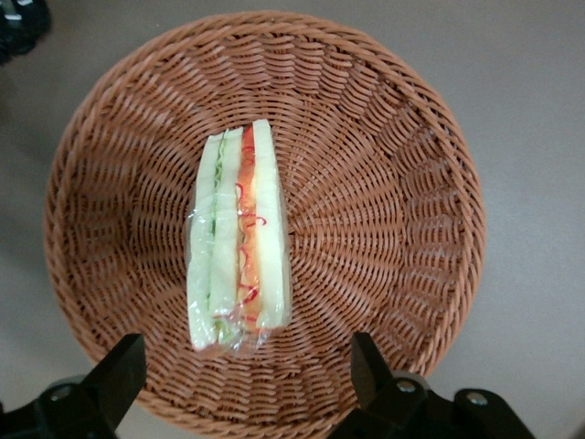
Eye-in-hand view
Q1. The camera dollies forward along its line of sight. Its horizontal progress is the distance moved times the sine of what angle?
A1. About 6 degrees.

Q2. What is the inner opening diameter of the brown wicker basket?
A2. About 27 centimetres.

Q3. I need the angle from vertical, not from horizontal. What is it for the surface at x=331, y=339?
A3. About 85 degrees.

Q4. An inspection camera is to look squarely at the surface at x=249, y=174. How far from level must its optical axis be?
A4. About 46 degrees.

